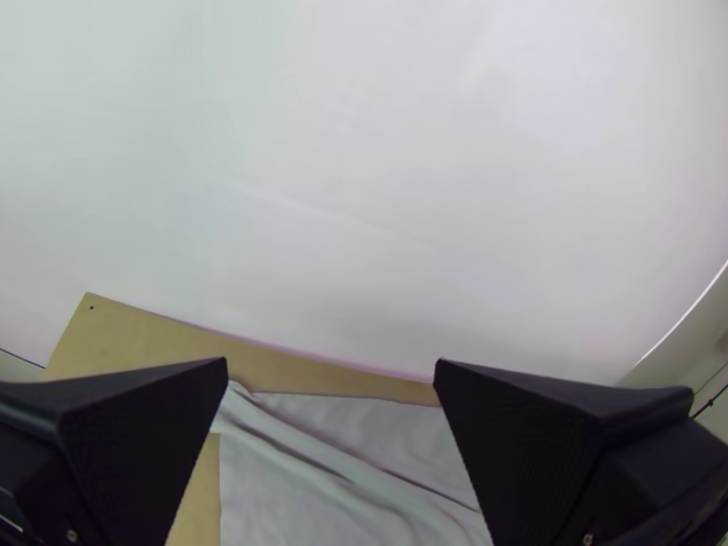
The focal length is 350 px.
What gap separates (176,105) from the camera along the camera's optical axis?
30.1 cm

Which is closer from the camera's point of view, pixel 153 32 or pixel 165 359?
pixel 153 32

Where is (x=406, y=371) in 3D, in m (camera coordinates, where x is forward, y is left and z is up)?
(0.638, -0.083, -0.185)

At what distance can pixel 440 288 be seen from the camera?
519 mm

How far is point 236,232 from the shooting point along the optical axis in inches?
16.31

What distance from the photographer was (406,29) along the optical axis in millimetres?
286

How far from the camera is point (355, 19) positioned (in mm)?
275

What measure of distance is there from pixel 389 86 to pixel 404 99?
0.073 ft

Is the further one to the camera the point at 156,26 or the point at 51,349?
the point at 51,349

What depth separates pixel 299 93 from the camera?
1.047ft

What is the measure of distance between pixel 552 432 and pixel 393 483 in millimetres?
486

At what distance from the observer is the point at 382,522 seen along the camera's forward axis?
0.40m

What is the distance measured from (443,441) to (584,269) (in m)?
0.40

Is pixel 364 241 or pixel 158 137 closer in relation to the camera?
pixel 158 137

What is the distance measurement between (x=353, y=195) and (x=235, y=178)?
139mm

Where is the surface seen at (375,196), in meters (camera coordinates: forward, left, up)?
(0.409, -0.014, 0.090)

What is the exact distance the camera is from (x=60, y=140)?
284mm

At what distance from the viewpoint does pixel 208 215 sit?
394mm

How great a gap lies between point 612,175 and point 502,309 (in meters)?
0.30

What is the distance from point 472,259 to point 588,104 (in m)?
0.28

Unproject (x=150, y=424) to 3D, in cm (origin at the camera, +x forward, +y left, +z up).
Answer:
(5.8, 4.4, -3.2)

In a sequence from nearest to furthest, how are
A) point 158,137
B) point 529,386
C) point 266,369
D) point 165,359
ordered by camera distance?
point 529,386, point 158,137, point 165,359, point 266,369

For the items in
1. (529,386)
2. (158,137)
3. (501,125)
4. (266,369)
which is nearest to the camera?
(529,386)
